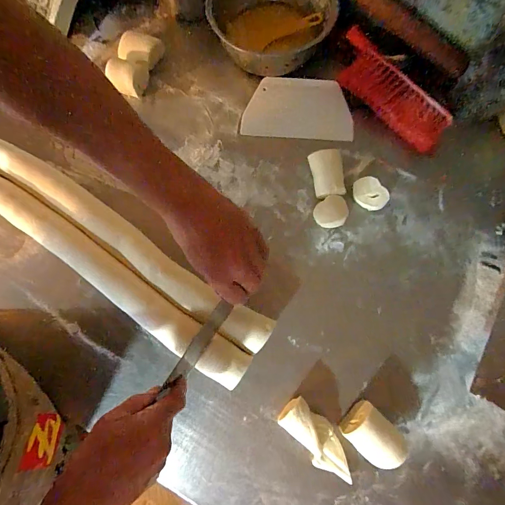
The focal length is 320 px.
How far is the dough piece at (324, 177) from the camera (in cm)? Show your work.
Opposite edges: (323, 149), (330, 195)
Physical size across the line of sight ≈ 7.3 cm
Apparent size = √((330 - 323)² + (195 - 149)²) = 47 px
Distance from the camera = focal length · physical size / apparent size = 320 · 7.3 / 47 = 49.7 cm
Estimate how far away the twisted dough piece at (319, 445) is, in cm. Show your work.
Opposite edges: (285, 405), (352, 483)
Physical size across the line of sight ≈ 13.1 cm
Apparent size = √((352 - 285)² + (483 - 405)²) = 103 px
Distance from the camera = focal length · physical size / apparent size = 320 · 13.1 / 103 = 40.7 cm
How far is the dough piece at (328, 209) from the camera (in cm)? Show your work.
Opposite edges: (312, 211), (348, 211)
Physical size across the line of sight ≈ 5.6 cm
Apparent size = 348 - 312 = 36 px
Distance from the camera = focal length · physical size / apparent size = 320 · 5.6 / 36 = 49.8 cm
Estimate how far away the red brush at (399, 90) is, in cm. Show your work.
Opposite edges: (347, 30), (449, 125)
Physical size across the line of sight ≈ 22.9 cm
Apparent size = √((449 - 347)² + (125 - 30)²) = 139 px
Distance from the camera = focal length · physical size / apparent size = 320 · 22.9 / 139 = 52.7 cm
